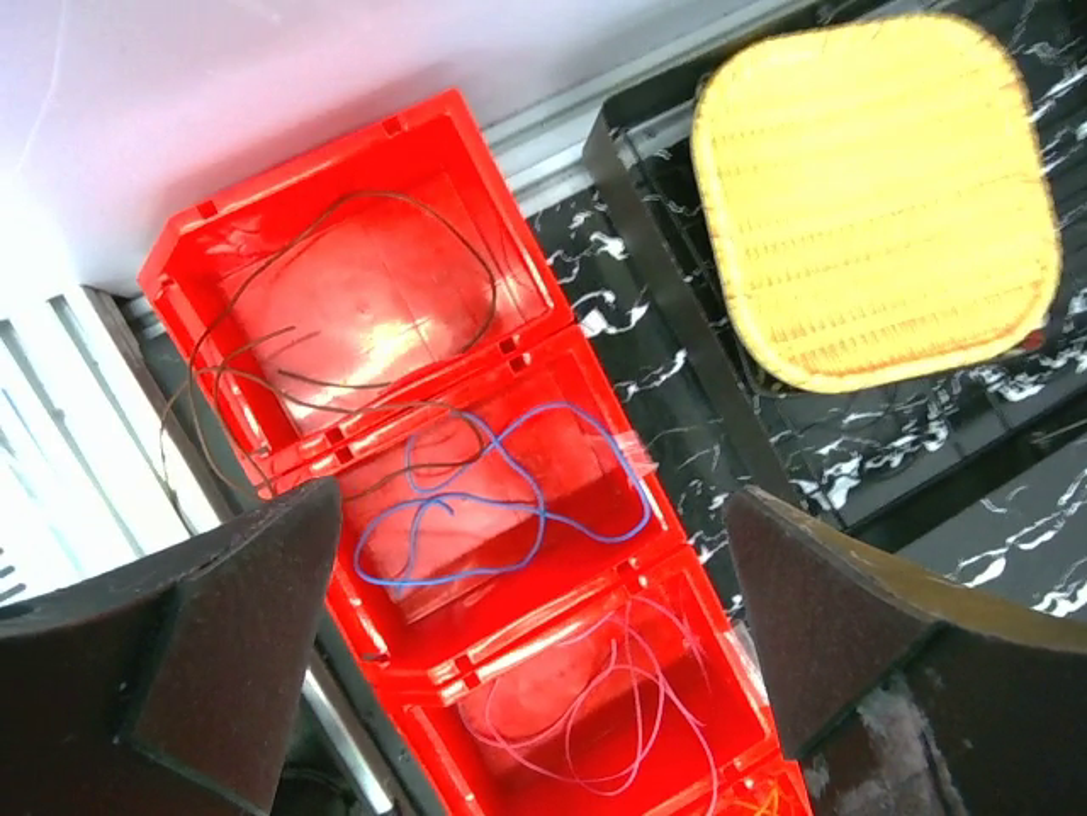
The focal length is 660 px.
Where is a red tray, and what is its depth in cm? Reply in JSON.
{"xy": [382, 296], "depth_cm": 37.0}
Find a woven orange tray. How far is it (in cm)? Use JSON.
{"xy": [880, 220], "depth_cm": 38.1}
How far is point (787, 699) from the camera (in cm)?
11.4
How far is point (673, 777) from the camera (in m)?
0.34
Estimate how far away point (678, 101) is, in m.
0.39
